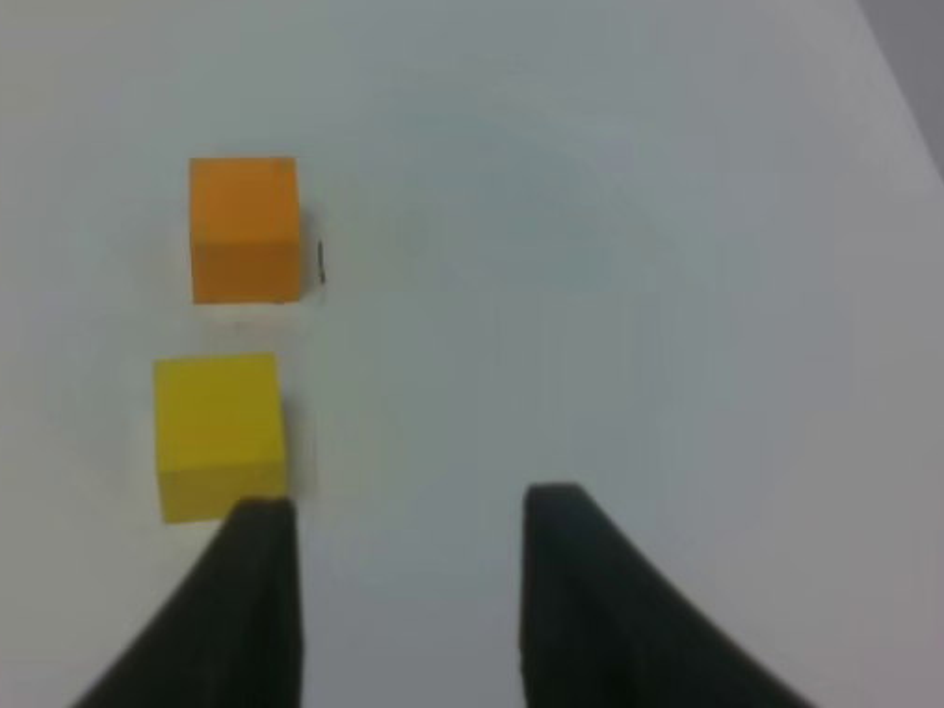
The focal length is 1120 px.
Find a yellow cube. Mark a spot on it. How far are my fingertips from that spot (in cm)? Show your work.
Where the fingertips would meet: pixel (398, 556), depth ~ 12.0 cm
Yellow cube: pixel (220, 428), depth ~ 34.9 cm
Ahead = object depth - fingertip depth = 34.9 - 12.0 = 22.9 cm
Right of the fingertips ~ -4.6 cm
Down from the fingertips ~ 1.9 cm
Straight-line distance = sqrt(ahead**2 + right**2 + down**2) = sqrt(22.9**2 + (-4.6)**2 + 1.9**2) = 23.4 cm
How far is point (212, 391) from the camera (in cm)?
35.6
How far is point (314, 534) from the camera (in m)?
0.366
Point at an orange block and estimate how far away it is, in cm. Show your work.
Pixel: (244, 207)
Edges: (245, 158), (245, 301)
Apparent span = 301 - 158 = 143 px
True span ~ 5.3 cm
Distance = focal length * true span / apparent span = 1120 * 5.3 / 143 = 41.5 cm
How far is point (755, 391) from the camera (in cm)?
41.4
